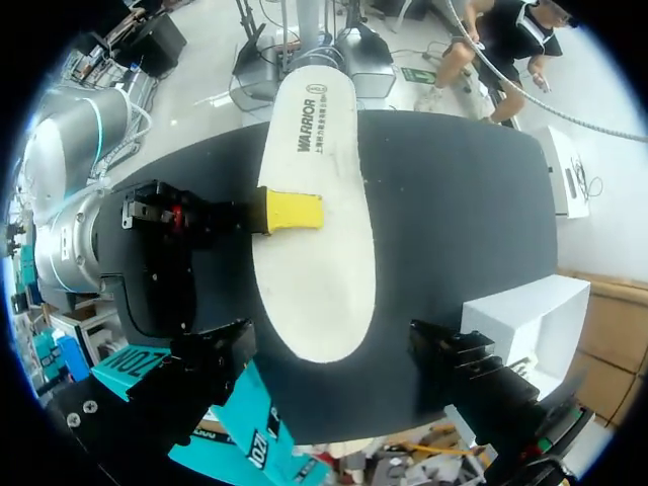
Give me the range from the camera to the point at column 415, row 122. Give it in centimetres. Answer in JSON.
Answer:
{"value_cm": 31.3}
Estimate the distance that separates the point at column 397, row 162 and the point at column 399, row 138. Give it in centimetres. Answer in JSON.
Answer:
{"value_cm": 4.7}
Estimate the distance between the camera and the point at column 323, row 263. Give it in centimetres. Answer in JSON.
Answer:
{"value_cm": 14.2}
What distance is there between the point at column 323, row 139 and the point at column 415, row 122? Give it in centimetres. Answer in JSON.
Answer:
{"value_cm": 27.6}
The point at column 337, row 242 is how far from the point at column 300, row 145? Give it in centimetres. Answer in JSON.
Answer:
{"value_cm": 7.5}
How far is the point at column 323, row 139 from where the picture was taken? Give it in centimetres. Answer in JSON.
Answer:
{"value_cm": 14.2}
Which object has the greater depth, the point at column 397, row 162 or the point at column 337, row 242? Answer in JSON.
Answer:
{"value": "point at column 397, row 162"}
